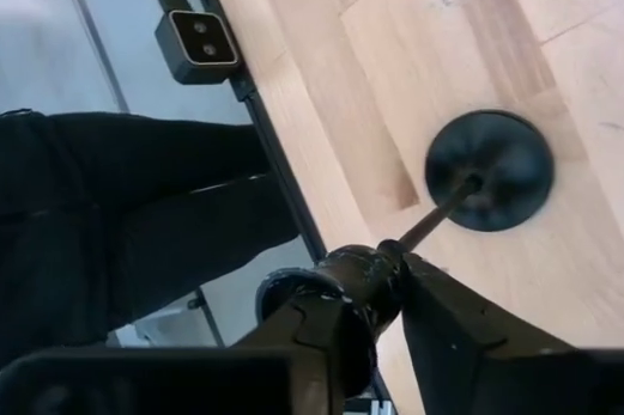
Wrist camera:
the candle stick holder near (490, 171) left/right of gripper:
Right
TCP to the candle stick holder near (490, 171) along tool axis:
10.2 cm
